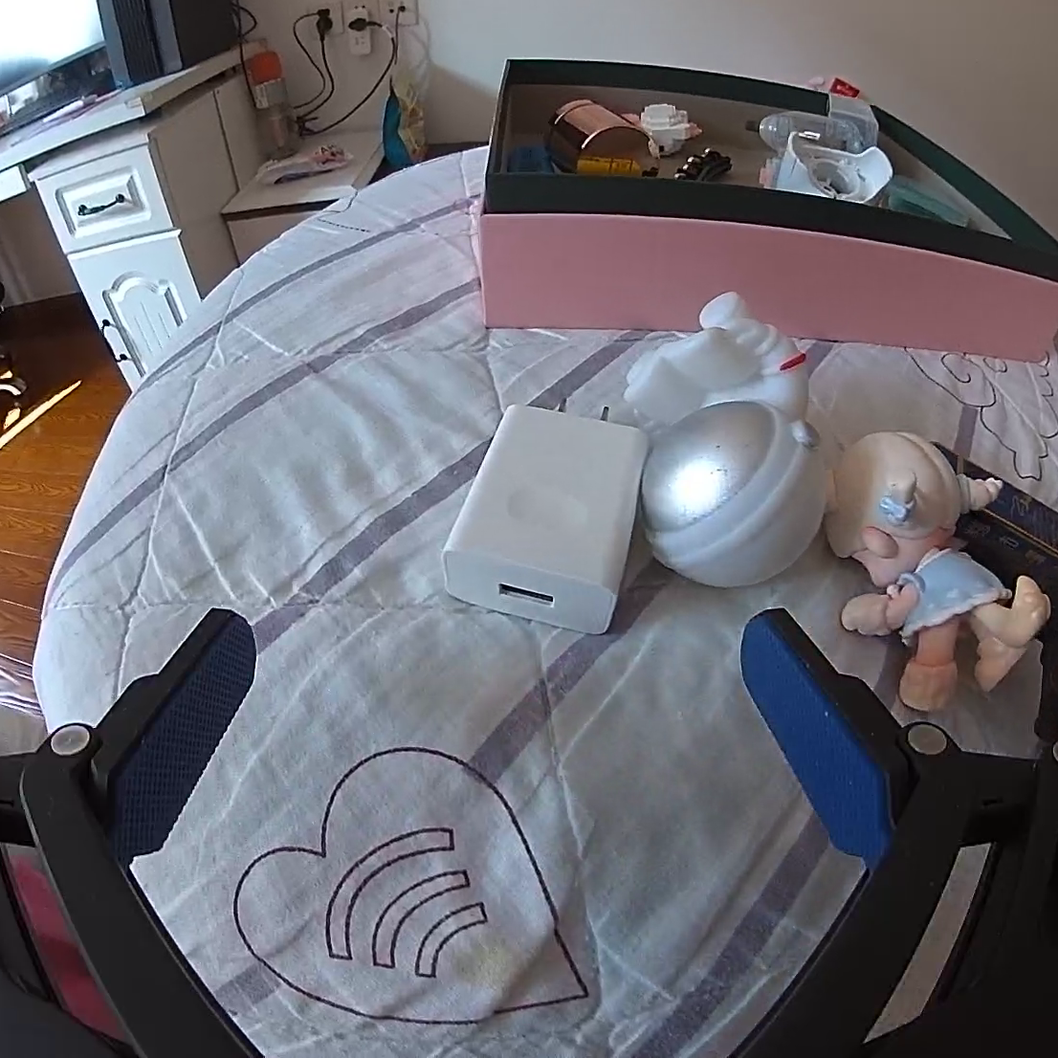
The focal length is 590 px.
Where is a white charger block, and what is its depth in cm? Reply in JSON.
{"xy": [536, 546], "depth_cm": 12.4}
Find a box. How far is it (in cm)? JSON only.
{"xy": [573, 253], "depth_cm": 19.0}
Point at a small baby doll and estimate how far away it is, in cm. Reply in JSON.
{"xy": [897, 502], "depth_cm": 11.4}
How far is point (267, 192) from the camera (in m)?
1.034
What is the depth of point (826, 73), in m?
1.052
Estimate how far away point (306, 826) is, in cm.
9.7
